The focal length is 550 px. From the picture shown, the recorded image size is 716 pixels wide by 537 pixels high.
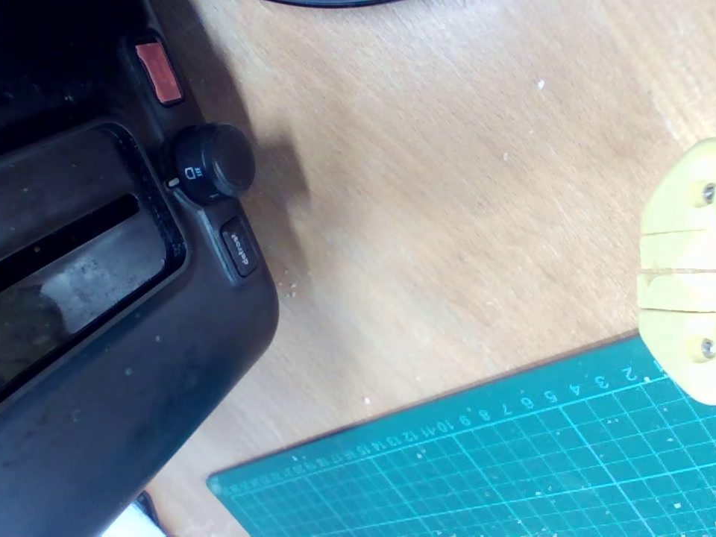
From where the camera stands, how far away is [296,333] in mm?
374

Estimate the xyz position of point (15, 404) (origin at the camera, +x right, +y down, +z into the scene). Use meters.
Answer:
(-0.112, 0.044, 0.178)

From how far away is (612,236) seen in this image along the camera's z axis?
261 millimetres

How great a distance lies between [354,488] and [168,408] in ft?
0.746

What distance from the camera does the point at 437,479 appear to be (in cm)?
38.0

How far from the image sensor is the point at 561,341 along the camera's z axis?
0.296 metres

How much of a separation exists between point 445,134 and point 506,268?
7.5cm

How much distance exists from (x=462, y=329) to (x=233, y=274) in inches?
5.19

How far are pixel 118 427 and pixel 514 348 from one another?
0.669 ft

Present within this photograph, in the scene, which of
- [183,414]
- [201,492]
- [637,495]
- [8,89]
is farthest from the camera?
[201,492]

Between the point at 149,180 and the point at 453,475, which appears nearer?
the point at 149,180

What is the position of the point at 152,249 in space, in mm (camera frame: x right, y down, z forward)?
(-88, -8, 237)

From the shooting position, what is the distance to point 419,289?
31.7 centimetres

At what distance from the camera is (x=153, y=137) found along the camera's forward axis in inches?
9.34

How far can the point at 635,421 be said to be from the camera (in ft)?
0.978

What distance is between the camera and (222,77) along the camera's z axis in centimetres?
30.4

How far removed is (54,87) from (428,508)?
0.345 meters

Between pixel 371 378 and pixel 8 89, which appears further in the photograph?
pixel 371 378

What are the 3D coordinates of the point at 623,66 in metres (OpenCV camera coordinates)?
(0.105, -0.080, 0.229)

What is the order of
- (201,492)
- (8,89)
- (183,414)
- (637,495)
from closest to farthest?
(8,89)
(183,414)
(637,495)
(201,492)

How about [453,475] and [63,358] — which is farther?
[453,475]

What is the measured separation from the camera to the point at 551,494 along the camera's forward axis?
1.132ft

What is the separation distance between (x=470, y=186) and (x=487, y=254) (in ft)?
0.122
